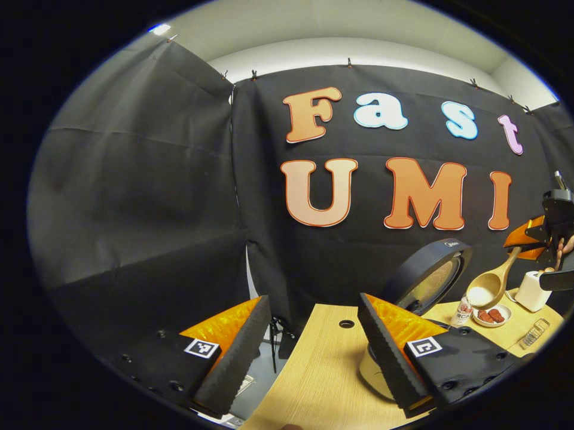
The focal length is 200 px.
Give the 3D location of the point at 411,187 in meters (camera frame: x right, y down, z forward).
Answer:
(0.457, -0.121, 0.591)

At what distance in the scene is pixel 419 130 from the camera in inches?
21.99

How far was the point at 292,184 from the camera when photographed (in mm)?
807

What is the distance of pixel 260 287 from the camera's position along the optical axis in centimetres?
95.4

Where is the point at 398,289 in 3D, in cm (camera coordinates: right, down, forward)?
(15.5, 12.3, 21.8)

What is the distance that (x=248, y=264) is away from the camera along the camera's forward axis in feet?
3.111

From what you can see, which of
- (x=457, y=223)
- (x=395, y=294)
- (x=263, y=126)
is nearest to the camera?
(x=395, y=294)

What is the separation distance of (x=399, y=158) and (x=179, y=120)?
0.845 m

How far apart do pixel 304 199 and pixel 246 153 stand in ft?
1.262

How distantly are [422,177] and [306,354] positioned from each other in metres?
0.796

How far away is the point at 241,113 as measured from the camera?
850 millimetres

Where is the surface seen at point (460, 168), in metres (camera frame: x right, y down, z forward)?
(0.676, -0.217, 0.499)

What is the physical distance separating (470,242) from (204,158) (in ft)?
3.855

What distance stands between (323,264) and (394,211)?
1.341 ft

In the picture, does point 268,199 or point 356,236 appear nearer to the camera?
point 356,236

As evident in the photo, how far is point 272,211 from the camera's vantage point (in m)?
0.899

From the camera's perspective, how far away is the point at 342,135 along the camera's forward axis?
683mm

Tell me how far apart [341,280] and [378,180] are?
1.675ft

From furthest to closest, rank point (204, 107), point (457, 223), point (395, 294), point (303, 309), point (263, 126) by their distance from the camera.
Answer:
point (303, 309) → point (263, 126) → point (204, 107) → point (457, 223) → point (395, 294)

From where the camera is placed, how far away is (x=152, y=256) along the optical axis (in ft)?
1.494

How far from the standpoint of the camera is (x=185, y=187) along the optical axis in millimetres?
614

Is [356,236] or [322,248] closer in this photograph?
[356,236]
